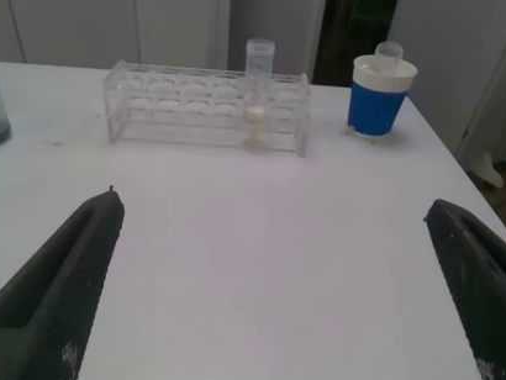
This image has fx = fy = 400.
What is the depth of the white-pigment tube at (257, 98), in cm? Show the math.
Real span ≈ 12.3 cm
Edges: (254, 149), (261, 40)
Span in the image = √((261 − 254)² + (149 − 40)²) = 109 px
Depth = focal length × real span / span in the image = 400 × 12.3 / 109 = 45.1 cm
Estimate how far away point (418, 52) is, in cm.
145.1
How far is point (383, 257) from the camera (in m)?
0.360
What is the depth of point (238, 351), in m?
0.281
